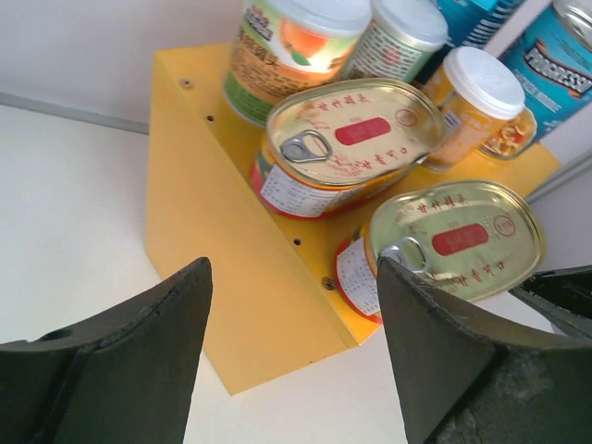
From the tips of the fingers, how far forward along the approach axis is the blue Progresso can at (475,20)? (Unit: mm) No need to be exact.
about 235mm
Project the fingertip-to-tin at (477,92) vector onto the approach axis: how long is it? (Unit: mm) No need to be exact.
about 144mm
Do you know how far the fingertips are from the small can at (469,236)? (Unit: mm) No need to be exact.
about 128mm
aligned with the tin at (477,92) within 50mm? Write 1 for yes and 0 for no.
0
